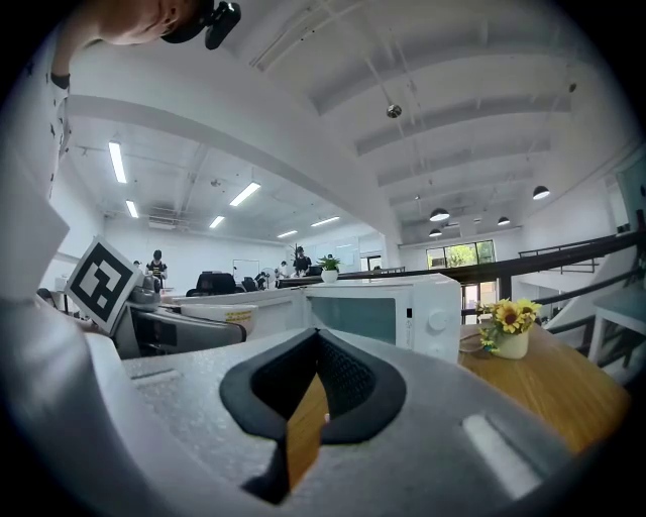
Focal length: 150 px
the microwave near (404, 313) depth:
32.2 centimetres.
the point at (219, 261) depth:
517.6 centimetres.
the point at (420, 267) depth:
537.6 centimetres.
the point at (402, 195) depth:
462.5 centimetres.
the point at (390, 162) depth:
336.2 centimetres.
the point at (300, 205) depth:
507.7 centimetres.
